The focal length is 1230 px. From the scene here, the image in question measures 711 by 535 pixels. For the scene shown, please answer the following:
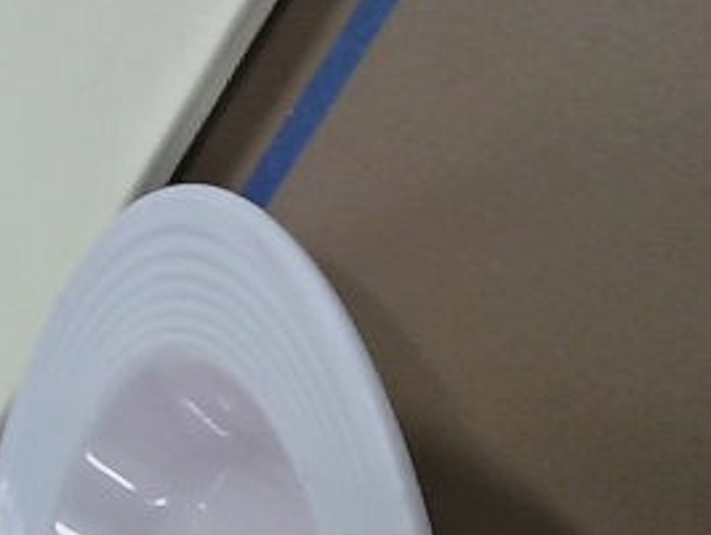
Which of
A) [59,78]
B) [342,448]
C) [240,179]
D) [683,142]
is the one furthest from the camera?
[59,78]

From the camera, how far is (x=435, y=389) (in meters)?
0.24

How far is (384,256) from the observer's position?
25.7 centimetres

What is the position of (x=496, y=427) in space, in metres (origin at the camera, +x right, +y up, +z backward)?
(0.026, -0.030, -0.232)

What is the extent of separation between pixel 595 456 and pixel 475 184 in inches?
2.32

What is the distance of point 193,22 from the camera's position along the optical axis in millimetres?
308

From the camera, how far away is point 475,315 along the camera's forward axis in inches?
9.41

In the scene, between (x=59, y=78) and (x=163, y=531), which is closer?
(x=163, y=531)

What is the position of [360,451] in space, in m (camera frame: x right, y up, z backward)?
(0.001, -0.024, -0.159)

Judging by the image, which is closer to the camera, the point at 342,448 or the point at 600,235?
the point at 342,448

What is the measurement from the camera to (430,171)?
0.828ft

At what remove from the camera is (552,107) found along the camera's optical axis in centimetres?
23.4

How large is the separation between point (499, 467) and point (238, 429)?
4.9 centimetres

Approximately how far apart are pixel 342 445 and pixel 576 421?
0.229 ft

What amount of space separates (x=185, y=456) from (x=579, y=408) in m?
0.08

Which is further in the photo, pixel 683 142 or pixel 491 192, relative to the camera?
pixel 491 192

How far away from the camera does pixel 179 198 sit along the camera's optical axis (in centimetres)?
21.7

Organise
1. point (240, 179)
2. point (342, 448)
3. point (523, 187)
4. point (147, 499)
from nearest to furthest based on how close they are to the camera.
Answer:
point (342, 448), point (523, 187), point (147, 499), point (240, 179)

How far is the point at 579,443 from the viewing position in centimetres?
21.9

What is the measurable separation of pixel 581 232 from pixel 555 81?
3.1 centimetres

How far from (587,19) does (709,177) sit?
0.135ft

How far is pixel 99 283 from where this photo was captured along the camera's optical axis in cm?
24.5

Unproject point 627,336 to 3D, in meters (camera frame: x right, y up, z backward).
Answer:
(0.047, -0.012, -0.216)
